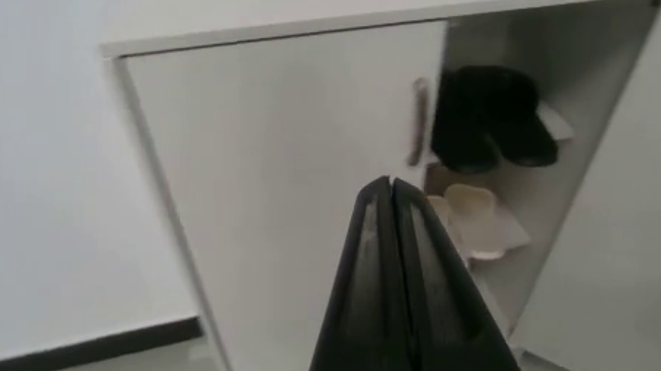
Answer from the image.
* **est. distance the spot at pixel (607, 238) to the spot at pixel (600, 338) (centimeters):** 20.9
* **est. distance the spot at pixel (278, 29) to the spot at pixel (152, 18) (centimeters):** 9.1
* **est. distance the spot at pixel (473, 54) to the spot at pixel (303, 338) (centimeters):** 51.4
